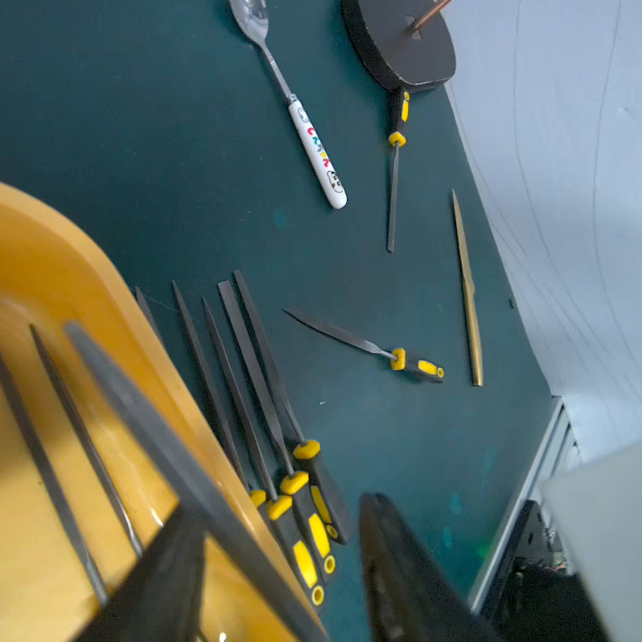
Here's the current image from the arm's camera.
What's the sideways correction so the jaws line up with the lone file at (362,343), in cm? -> right 5.7 centimetres
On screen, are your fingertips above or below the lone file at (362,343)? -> below
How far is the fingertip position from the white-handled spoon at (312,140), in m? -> 0.247 metres
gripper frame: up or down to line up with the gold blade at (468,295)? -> down
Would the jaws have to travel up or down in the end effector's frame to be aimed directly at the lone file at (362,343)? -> down
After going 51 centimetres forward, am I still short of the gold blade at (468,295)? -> no
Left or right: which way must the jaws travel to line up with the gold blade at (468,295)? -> right
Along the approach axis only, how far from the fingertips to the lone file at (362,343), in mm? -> 174 millimetres
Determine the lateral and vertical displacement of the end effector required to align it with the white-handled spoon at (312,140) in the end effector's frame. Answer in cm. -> right 1.8 centimetres and up 7.5 centimetres
